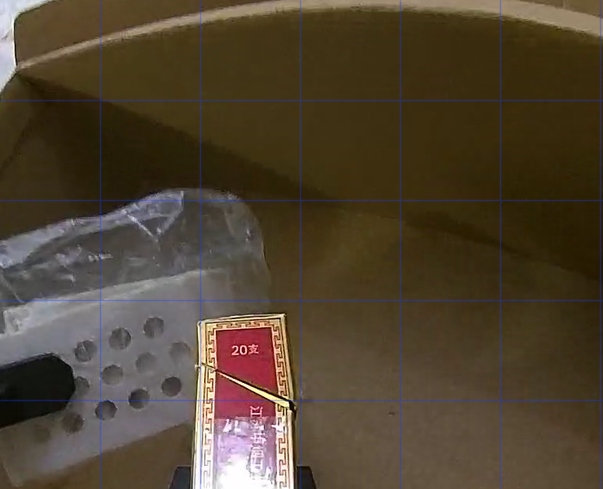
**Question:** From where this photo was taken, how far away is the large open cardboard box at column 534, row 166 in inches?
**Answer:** Approximately 4.8 in.

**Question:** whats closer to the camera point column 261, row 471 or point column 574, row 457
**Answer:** Point column 261, row 471.

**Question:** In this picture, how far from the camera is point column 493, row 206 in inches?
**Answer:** Approximately 5.8 in.

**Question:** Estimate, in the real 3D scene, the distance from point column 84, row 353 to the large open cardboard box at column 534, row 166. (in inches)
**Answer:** Approximately 5.7 in.

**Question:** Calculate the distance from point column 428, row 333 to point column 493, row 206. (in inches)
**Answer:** Approximately 2.0 in.

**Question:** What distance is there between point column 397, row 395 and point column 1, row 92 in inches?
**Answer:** Approximately 8.4 in.

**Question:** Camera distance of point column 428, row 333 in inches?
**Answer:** Approximately 6.5 in.

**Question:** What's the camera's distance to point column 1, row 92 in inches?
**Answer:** Approximately 7.3 in.

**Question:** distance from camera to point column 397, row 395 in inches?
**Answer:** Approximately 6.2 in.

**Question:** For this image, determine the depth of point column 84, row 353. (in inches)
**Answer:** Approximately 5.4 in.

